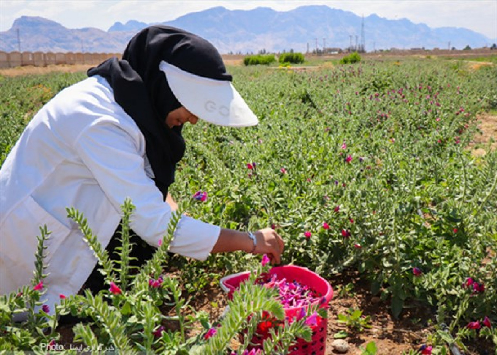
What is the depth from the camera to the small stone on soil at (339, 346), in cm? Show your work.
Opposite edges: (331, 346), (349, 346)
Physical span across the view: about 7.7 cm
Span in the image = 349 - 331 = 18 px
Focal length: about 490 px
Depth = focal length * physical span / span in the image = 490 * 7.7 / 18 = 209.6 cm
